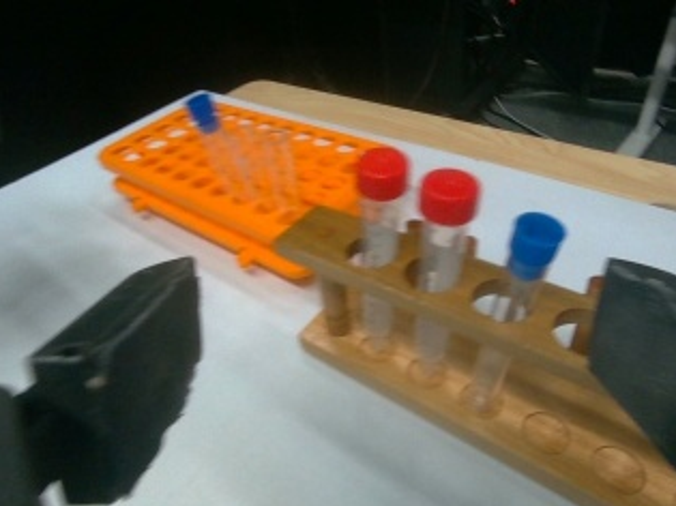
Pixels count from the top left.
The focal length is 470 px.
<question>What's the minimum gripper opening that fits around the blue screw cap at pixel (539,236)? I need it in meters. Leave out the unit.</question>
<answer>0.014</answer>
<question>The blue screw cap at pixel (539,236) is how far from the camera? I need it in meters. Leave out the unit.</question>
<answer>0.147</answer>
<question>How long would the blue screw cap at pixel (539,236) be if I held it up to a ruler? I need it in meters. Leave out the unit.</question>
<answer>0.022</answer>
